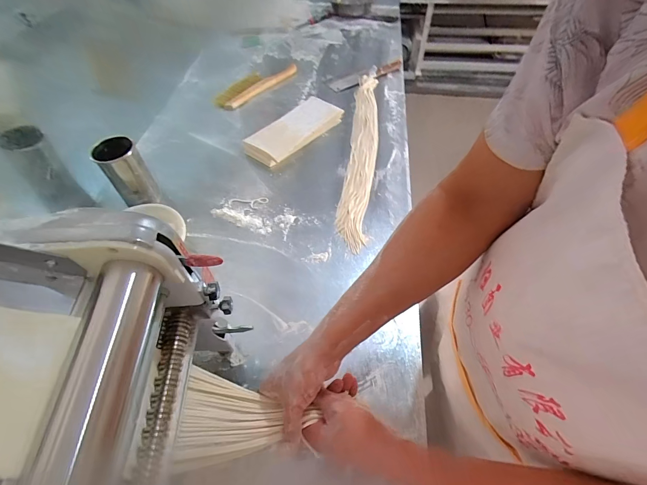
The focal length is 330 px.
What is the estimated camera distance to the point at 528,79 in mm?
255

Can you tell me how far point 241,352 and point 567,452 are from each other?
48.5cm

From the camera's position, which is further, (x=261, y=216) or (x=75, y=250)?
(x=261, y=216)

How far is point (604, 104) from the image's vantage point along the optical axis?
199 mm

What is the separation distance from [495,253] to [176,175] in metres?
0.825

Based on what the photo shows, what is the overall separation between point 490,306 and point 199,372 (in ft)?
1.208

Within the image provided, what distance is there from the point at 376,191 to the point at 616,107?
2.261 ft

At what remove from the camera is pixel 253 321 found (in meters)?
0.650

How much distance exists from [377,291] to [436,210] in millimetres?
117

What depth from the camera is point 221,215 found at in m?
0.815

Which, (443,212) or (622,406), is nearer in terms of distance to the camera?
(622,406)

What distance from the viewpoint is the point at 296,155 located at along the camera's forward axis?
3.158 ft

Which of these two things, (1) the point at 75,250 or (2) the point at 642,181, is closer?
(2) the point at 642,181

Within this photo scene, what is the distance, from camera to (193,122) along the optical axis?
1.068 meters

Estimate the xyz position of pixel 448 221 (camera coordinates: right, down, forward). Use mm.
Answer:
(140, -24, 370)

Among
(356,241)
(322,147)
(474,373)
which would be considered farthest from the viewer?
(322,147)

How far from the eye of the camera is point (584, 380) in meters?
0.228

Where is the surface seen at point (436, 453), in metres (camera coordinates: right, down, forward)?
(0.123, 0.231, 0.359)

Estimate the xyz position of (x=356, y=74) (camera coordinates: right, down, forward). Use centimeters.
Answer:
(12.8, -65.5, 127.8)

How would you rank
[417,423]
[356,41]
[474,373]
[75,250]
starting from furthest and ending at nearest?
1. [356,41]
2. [417,423]
3. [474,373]
4. [75,250]

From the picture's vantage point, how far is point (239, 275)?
713mm

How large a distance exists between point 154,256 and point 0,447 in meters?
0.175

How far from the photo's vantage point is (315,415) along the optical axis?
436 millimetres
